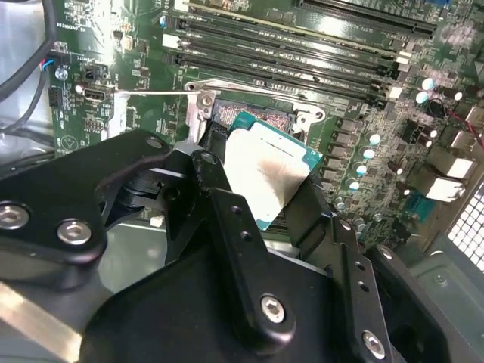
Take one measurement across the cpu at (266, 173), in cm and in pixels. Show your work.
True size ≈ 4.4 cm
Edge pixels: (226, 142), (294, 194)
Size in pixels = sqrt((294 - 226)^2 + (194 - 142)^2) = 86 px
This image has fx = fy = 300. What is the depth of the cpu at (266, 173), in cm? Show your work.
Distance = focal length * true size / size in pixels = 300 * 4.4 / 86 = 15.3 cm
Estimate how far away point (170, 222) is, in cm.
11.1
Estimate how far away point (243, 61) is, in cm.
20.1
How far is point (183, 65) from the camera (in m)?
0.20
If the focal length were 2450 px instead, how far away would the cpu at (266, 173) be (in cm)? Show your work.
Distance = focal length * true size / size in pixels = 2450 * 4.4 / 86 = 125.3 cm
